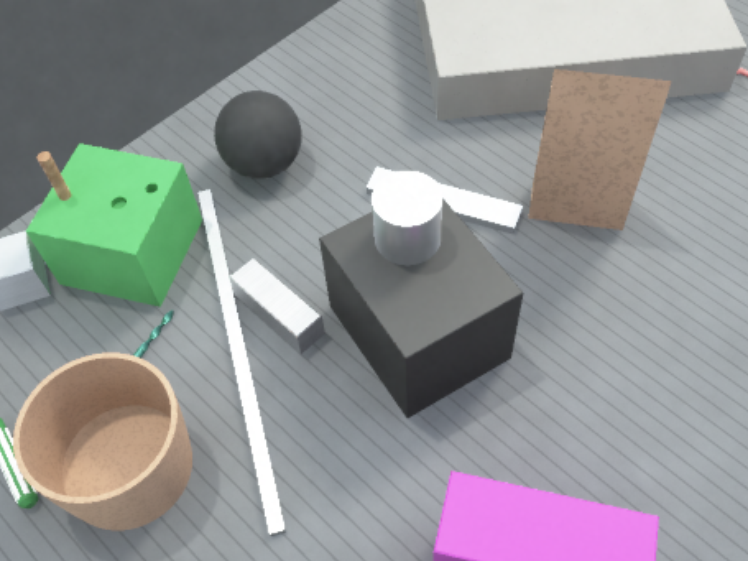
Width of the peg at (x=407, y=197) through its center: 36 mm
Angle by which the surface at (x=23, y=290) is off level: 90°
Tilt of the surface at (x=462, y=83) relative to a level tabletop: 88°
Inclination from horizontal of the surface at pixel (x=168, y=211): 89°
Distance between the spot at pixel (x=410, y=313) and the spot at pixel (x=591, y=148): 151 mm
